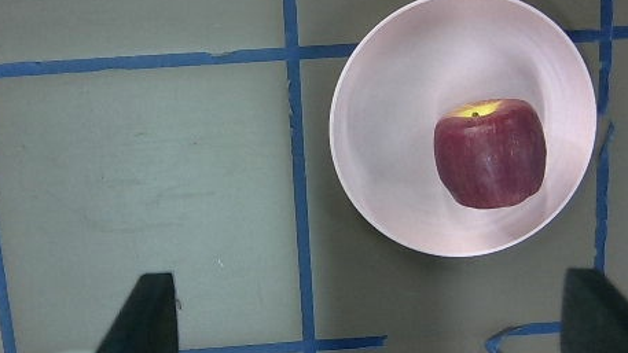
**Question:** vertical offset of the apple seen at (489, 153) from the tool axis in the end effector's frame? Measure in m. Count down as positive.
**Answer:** 0.030

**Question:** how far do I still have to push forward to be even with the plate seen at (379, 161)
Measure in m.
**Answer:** 0.328

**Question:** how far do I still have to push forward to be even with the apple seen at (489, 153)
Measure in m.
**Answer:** 0.262

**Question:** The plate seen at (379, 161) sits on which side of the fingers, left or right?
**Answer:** right

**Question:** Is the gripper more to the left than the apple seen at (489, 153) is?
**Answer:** Yes.

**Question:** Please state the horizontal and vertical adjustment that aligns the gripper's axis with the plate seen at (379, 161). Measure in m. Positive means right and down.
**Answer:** 0.026, 0.053

